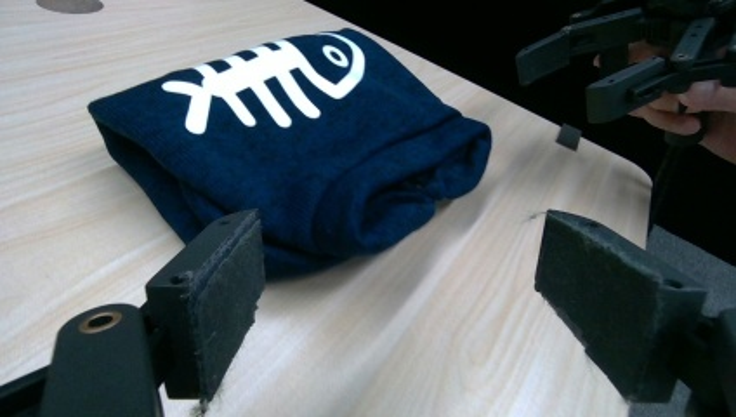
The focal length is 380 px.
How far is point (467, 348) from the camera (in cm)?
18.3
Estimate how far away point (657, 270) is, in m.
0.07
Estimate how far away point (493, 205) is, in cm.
26.8
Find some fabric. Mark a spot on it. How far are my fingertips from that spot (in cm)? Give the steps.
Where the fingertips would meet: pixel (400, 233), depth ~ 11.4 cm
Fabric: pixel (297, 131), depth ~ 21.8 cm
Ahead = object depth - fingertip depth = 21.8 - 11.4 = 10.4 cm
Right of the fingertips ~ -5.0 cm
Down from the fingertips ~ -5.2 cm
Total distance = sqrt(ahead**2 + right**2 + down**2) = sqrt(10.4**2 + (-5.0)**2 + (-5.2)**2) = 12.7 cm
